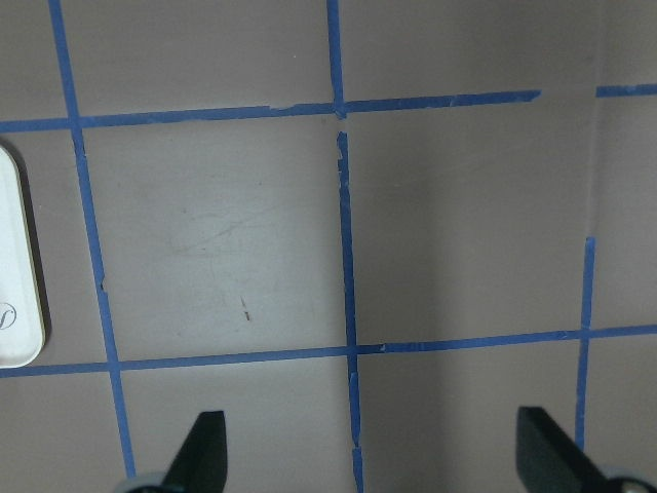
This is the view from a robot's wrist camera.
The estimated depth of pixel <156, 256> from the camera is 459 millimeters.
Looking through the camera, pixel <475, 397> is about 502 millimeters away.
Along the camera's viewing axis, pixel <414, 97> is 434 millimeters out.
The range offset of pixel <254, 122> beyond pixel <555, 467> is 316 millimeters.
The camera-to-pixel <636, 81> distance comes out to 437 millimeters.
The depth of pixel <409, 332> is 484 millimeters.
